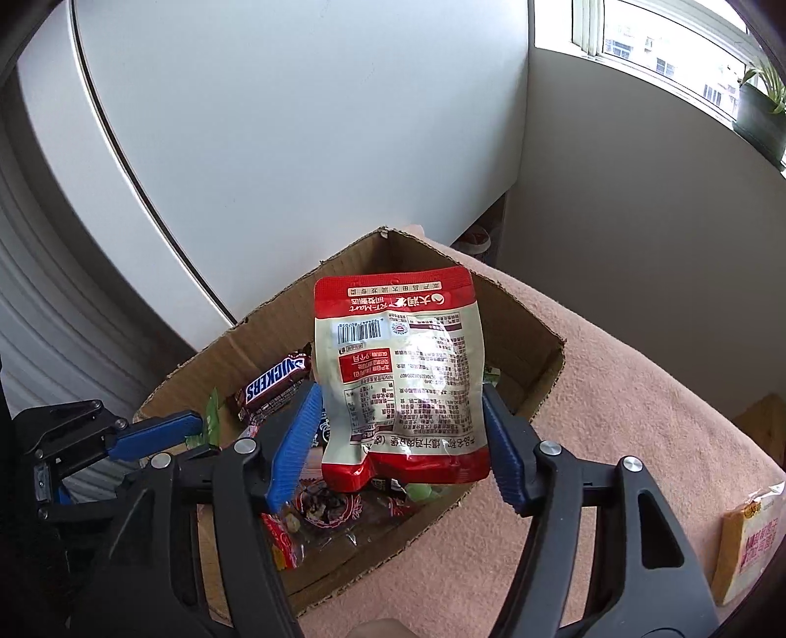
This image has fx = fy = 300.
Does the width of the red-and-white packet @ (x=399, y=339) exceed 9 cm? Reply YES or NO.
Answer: NO
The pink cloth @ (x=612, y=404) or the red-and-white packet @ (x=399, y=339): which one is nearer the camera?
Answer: The red-and-white packet
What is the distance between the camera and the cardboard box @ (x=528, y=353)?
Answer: 18.6 cm
